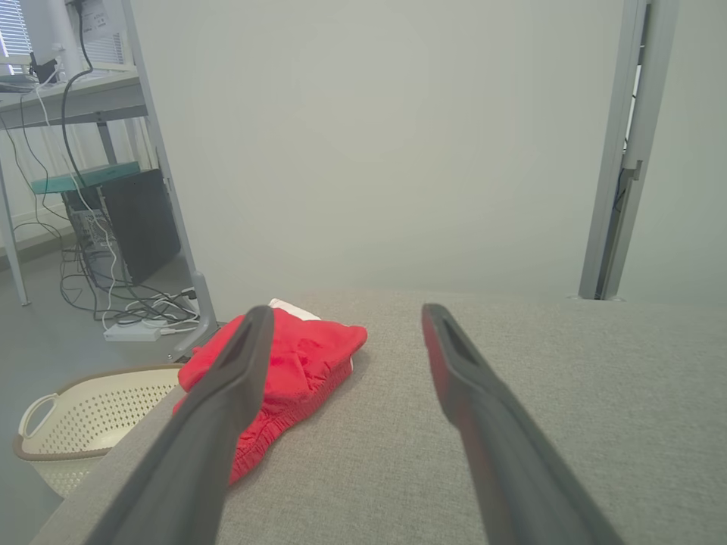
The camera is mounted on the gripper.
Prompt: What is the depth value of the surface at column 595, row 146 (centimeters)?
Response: 66.1 centimeters.

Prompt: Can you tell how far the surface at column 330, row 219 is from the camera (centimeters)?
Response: 87.7 centimeters.

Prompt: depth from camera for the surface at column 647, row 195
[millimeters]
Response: 673 millimeters.

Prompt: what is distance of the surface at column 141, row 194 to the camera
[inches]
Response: 69.1 inches.

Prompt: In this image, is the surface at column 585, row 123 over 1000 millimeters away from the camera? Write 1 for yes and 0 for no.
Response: 0

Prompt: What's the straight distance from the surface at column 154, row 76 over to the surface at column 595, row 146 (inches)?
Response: 37.8 inches.

